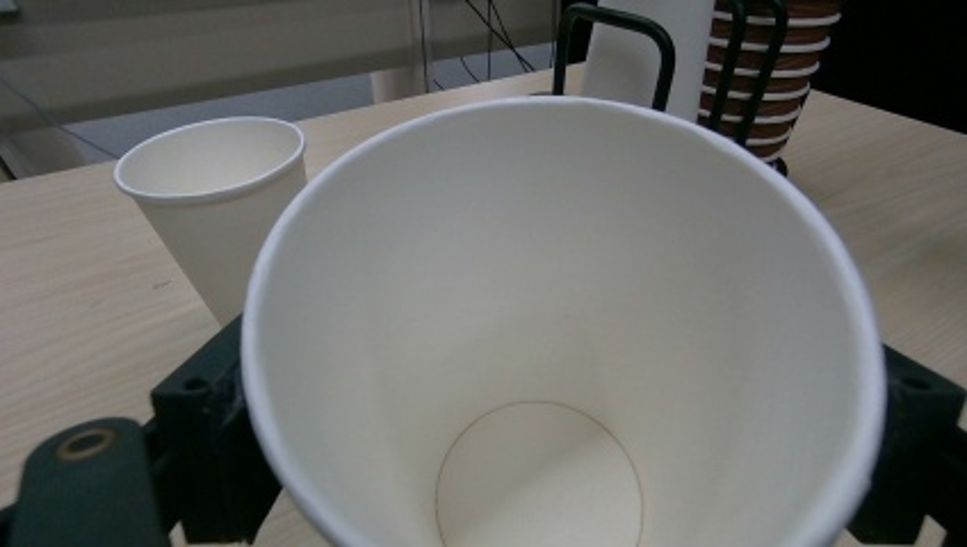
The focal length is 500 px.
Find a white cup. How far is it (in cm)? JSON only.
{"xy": [213, 176], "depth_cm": 24.0}
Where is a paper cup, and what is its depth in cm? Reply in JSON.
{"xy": [562, 363], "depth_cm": 14.1}
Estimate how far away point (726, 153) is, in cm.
7.9
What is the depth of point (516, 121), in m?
0.096
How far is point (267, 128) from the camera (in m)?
0.236
